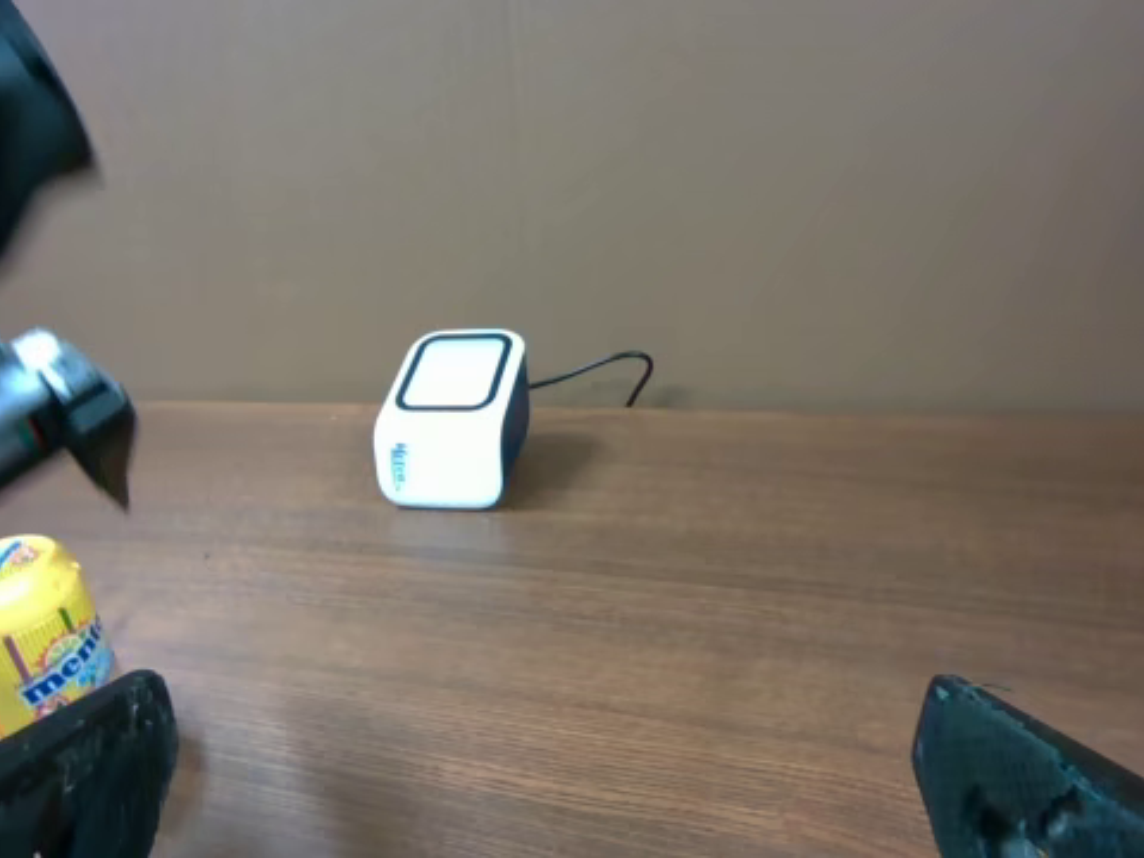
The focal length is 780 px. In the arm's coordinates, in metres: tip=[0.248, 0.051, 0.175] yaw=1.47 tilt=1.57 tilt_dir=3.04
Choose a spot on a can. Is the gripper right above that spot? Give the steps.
Can: pixel (15, 620)
Spot straight below the gripper: below the image
Error right in the image ≈ -0.233 m
Error up in the image ≈ 0.183 m
Image right, in the arm's axes = (cos(yaw), sin(yaw)) = (cos(1.47), sin(1.47)) = (0.101, 0.995)
Image up, in the arm's axes = (-sin(yaw), cos(yaw)) = (-0.995, 0.101)
Move = error right * image right + error up * image up = -0.233 * (0.101, 0.995) + 0.183 * (-0.995, 0.101) = (-0.206, -0.213) m
Target = tip + move = (0.248, 0.051) + (-0.206, -0.213) = (0.042, -0.162) m
Distance to move = sqrt((-0.206)^2 + (-0.213)^2) = 0.296 m
Lined up (within 0.02 m)? 0.296 >= 0.02, so no
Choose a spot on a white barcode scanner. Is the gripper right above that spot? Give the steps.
White barcode scanner: pixel (454, 418)
Spot straight below the gripper: below the image
Error right in the image ≈ -0.075 m
Error up in the image ≈ 0.393 m
Image right, in the arm's axes = (cos(yaw), sin(yaw)) = (cos(1.47), sin(1.47)) = (0.101, 0.995)
Image up, in the arm's axes = (-sin(yaw), cos(yaw)) = (-0.995, 0.101)
Move = error right * image right + error up * image up = -0.075 * (0.101, 0.995) + 0.393 * (-0.995, 0.101) = (-0.399, -0.035) m
Target = tip + move = (0.248, 0.051) + (-0.399, -0.035) = (-0.151, 0.016) m
Distance to move = sqrt((-0.399)^2 + (-0.035)^2) = 0.401 m
Lined up (within 0.02 m)? 0.401 >= 0.02, so no
